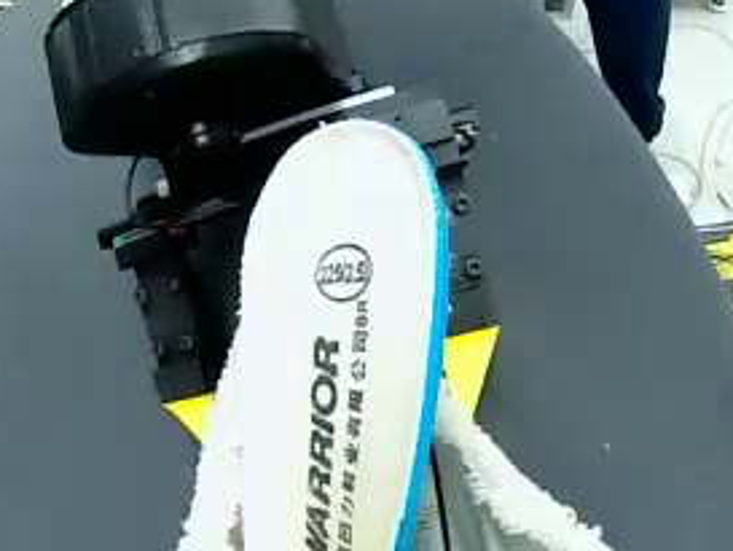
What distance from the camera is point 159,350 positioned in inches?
7.54

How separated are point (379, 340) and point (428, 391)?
0.54 inches

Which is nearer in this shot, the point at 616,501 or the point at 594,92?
the point at 616,501

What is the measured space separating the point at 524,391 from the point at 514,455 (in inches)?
0.97

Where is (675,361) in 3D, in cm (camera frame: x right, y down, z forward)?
(12.1, 3.0, 19.8)

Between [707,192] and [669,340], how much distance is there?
3.878 ft

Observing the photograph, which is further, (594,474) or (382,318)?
(594,474)

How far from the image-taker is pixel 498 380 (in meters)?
0.203

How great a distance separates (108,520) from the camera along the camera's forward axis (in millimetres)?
194

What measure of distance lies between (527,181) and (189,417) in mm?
171

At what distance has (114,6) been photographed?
0.103 meters

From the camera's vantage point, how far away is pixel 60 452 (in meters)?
0.209

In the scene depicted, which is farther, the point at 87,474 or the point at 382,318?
the point at 87,474

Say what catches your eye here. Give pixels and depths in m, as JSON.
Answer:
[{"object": "insole", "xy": [334, 329], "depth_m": 0.115}]

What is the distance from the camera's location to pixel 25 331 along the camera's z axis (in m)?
0.240

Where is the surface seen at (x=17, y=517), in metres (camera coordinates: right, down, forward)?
(-0.155, 0.099, 0.197)

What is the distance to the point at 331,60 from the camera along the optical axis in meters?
0.133

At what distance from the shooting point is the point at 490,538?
0.378 ft
